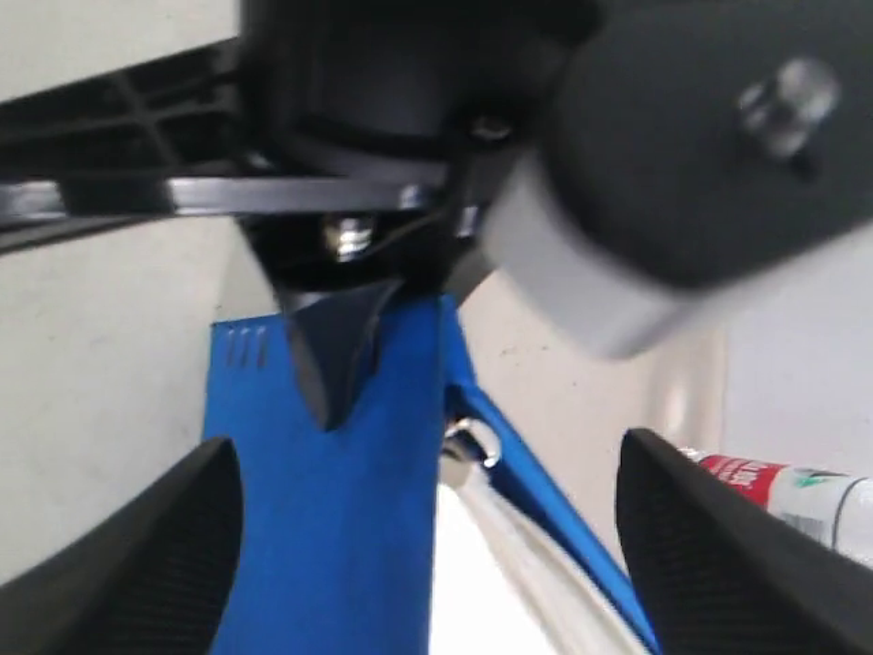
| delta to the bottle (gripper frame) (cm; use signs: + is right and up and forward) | +19.5, -14.0, +17.5 |
